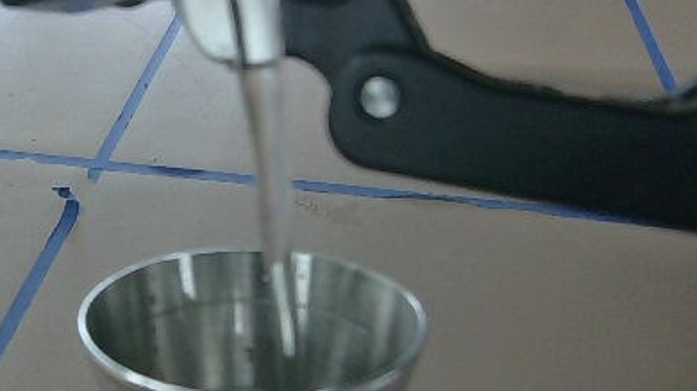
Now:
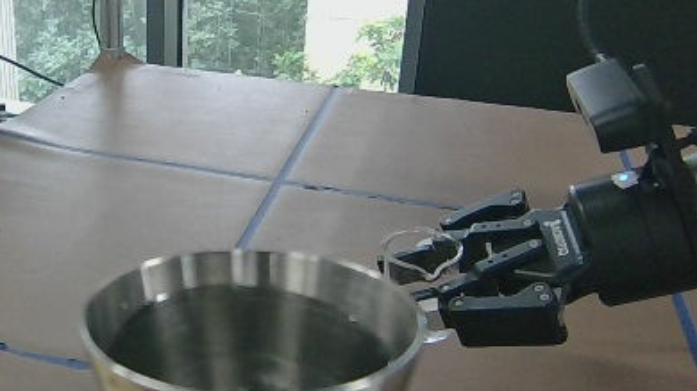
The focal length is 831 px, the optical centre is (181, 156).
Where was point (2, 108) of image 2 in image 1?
out of view
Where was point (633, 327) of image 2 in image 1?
[598, 55]
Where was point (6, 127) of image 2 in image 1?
out of view
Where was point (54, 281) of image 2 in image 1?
out of view
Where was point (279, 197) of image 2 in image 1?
out of view
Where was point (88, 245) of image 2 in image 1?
[11, 37]
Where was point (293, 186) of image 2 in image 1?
out of view
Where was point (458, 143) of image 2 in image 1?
out of view
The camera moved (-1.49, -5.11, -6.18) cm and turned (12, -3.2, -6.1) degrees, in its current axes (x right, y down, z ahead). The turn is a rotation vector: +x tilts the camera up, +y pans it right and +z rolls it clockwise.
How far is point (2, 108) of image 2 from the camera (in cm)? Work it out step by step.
Same point in image 1: out of view, so can't triangulate
Depth by eye ≈ 125.0 cm
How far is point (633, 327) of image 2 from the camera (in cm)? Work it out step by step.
Same point in image 1: (598, 55)
Lens distortion: small
Corrected for the turn = (598, 55) rotated by (-12, 3.2, 6.1) degrees = (658, 278)
Shift in y = 278 − 327 = -49 px
Pixels from centre = 278 − 156 = 122 px
Depth = (focal length × move down − pixels from centre × move ahead) ÷ shift = (831 × (-5.11) − 122 × (-6.18)) ÷ (-49) = (-4246.41 − (-753.96)) ÷ (-49) = -3492.45 ÷ (-49) = 71.3 cm
